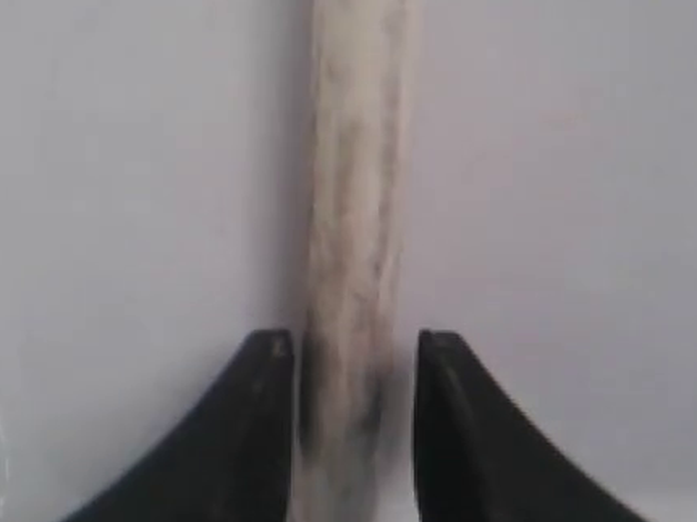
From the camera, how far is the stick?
109 mm.
